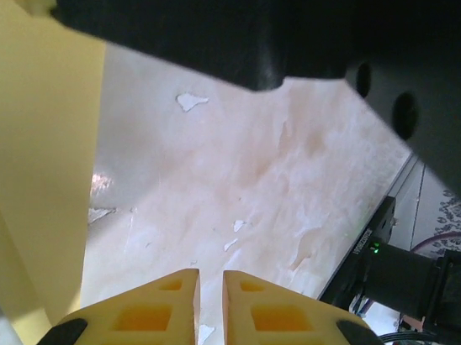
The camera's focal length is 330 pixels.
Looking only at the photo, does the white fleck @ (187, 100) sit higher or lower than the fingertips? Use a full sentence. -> In the photo, the white fleck @ (187, 100) appears higher than the fingertips.
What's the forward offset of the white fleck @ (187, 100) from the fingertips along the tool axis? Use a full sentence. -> Moving straight along its axis, the tool tip reaches the level of the white fleck @ (187, 100) after 51 millimeters.
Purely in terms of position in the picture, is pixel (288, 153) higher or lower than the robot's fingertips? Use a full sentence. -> Pixel (288, 153) is higher in the picture.
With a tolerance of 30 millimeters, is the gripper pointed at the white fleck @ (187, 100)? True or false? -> false
